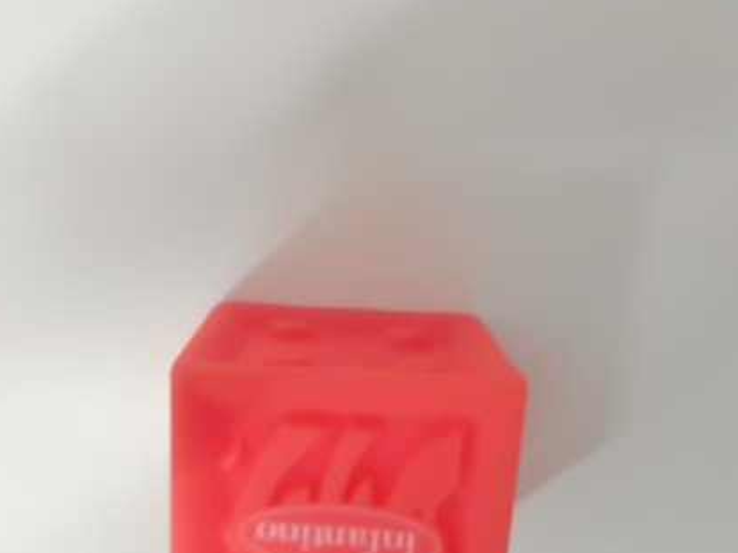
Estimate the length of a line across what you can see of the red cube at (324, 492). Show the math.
True span ≈ 5.3 cm
Edge pixels: (172, 484), (513, 502)
Span in pixels = √((513 − 172)² + (502 − 484)²) = 341 px
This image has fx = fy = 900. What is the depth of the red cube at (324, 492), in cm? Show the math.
Depth = focal length × true span ÷ span in pixels = 900 × 5.3 ÷ 341 = 14.0 cm
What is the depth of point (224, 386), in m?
0.135
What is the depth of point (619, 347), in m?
0.182
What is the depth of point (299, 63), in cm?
16.6
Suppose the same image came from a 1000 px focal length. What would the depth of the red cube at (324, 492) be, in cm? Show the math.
Depth = focal length × true span ÷ span in pixels = 1000 × 5.3 ÷ 341 = 15.5 cm
